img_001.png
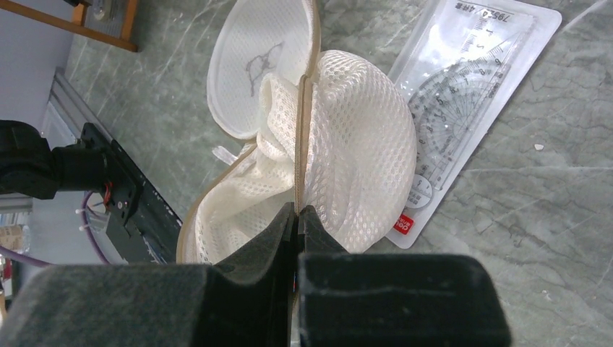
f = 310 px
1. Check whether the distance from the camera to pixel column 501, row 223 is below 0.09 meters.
No.
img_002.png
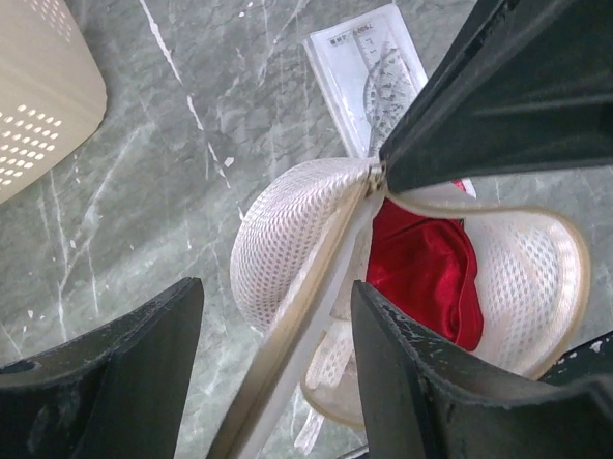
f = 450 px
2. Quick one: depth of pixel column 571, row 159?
0.152 meters.
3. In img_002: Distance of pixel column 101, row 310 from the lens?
0.359 meters.
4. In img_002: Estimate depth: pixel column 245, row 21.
0.366 meters.
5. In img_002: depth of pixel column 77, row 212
0.361 meters.
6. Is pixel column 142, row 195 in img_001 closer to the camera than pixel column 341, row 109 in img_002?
No.
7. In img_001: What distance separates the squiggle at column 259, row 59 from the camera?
0.302 meters.
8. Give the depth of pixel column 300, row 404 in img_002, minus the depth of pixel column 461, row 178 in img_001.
0.149 meters.
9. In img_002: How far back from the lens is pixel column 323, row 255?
0.156 meters.
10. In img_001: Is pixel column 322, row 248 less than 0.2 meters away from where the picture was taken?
Yes.
